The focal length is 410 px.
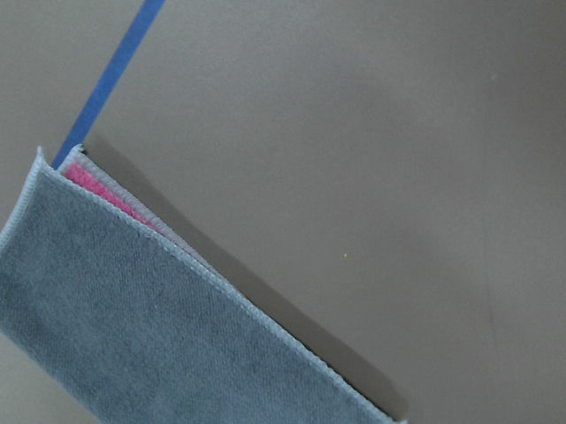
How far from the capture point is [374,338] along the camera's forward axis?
21.6cm

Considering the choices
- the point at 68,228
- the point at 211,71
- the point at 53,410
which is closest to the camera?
the point at 211,71

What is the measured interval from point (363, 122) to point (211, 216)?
9.6 cm

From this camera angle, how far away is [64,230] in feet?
0.785

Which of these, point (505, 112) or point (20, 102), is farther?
point (20, 102)

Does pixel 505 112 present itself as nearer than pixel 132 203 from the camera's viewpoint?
Yes

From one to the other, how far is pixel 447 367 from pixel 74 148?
23.8cm

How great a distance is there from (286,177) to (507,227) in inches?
4.35

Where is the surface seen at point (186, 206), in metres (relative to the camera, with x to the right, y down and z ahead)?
(-0.055, -0.002, 0.230)

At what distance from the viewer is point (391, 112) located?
201mm

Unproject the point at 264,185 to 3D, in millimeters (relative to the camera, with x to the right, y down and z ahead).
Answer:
(-10, -13, 219)

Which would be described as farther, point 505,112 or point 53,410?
point 53,410

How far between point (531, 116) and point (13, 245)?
29.1 cm

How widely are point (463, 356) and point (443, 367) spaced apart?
0.47 inches

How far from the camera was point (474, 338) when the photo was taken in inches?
8.08

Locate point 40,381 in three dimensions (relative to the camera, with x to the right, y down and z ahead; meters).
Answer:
(-0.160, 0.112, 0.267)

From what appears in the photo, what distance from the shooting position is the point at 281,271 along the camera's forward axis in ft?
0.731

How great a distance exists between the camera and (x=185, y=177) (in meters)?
0.228

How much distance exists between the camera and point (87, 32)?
230 mm

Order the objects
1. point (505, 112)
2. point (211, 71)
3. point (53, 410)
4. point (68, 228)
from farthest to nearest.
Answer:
point (53, 410) → point (68, 228) → point (211, 71) → point (505, 112)

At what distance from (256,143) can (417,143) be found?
0.082 metres

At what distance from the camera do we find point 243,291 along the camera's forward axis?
229mm

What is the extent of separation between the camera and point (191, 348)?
0.775 ft
